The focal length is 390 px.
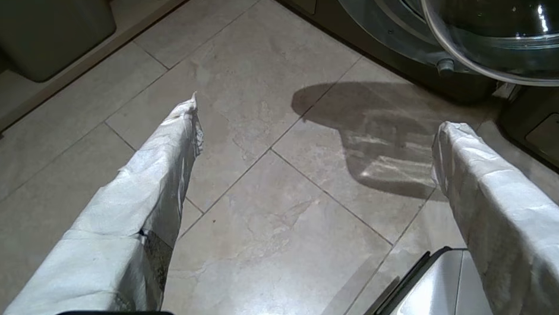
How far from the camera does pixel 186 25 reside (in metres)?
1.066

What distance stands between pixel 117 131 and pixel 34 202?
0.231 metres

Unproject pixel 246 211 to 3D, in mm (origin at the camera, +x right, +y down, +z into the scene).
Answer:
(-71, 115, 842)

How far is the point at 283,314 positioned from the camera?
752 mm

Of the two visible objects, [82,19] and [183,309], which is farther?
[82,19]

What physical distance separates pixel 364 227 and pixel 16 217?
74.4cm

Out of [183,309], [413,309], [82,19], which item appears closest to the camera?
[413,309]

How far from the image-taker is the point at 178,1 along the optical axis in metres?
1.072

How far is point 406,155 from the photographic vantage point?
2.967 ft

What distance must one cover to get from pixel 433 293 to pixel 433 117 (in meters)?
0.535

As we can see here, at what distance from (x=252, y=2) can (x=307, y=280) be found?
776mm

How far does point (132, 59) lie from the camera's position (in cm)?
101.0

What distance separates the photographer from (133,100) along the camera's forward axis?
3.130 feet

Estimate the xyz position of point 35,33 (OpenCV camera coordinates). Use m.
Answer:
(-0.520, -0.264, 0.816)

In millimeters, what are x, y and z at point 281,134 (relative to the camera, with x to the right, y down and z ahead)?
(5, -56, 924)

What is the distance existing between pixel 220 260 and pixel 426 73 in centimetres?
65.7

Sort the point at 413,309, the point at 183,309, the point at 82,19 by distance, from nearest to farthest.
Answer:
the point at 413,309 < the point at 183,309 < the point at 82,19

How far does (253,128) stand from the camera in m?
0.931

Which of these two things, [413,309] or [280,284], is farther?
[280,284]

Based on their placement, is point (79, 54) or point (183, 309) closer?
point (183, 309)

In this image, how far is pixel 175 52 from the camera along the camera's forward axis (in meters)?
1.024

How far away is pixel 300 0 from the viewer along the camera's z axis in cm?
101.0

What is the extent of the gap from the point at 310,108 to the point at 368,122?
143mm
